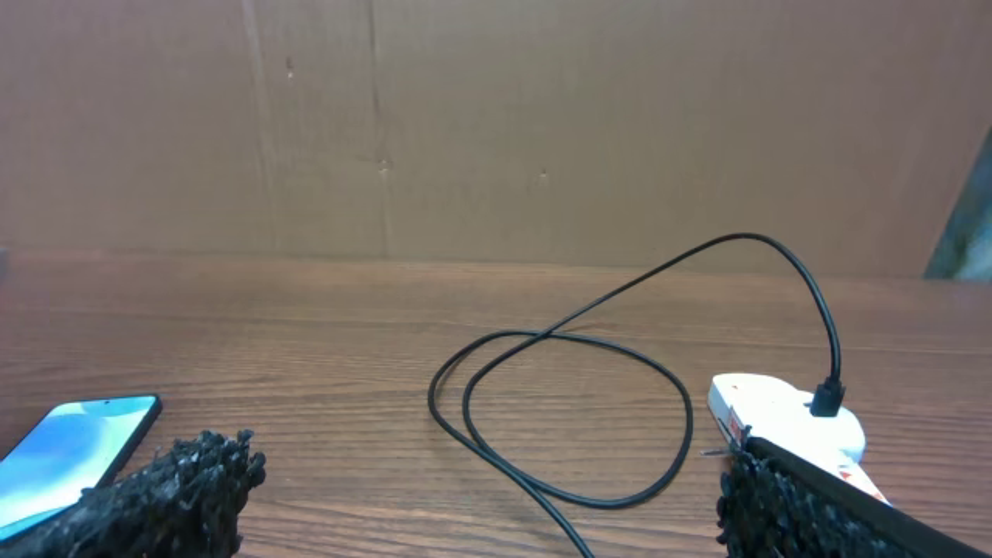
Query: How far forward along the gripper's axis does the phone at (70, 456) sit relative to the gripper's fingertips (cm)?
Result: 17.3
Query: Lateral offset direction of the phone at (70, 456) relative to the TCP: left or right?
Result: left
